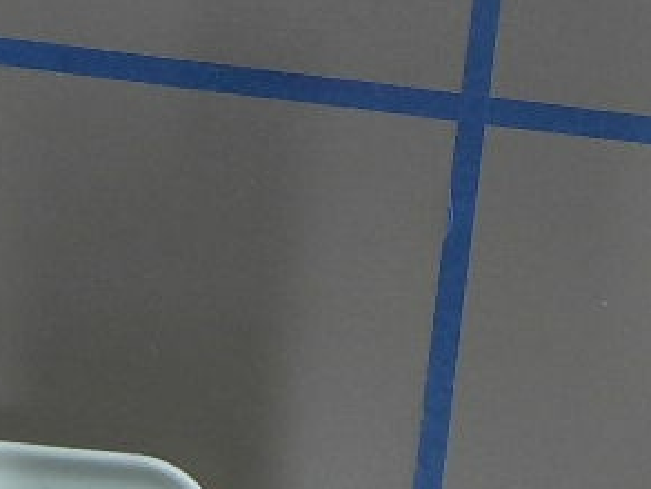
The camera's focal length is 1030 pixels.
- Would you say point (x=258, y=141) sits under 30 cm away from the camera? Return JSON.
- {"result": false}
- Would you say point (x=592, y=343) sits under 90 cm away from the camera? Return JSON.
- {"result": true}
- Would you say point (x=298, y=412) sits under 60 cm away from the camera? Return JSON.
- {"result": true}
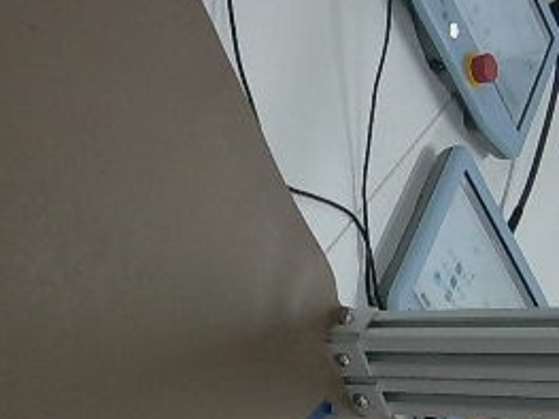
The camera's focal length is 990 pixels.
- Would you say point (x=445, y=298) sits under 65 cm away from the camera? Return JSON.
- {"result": false}
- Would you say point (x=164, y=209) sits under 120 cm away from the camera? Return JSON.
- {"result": true}
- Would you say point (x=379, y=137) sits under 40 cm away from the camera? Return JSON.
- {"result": false}
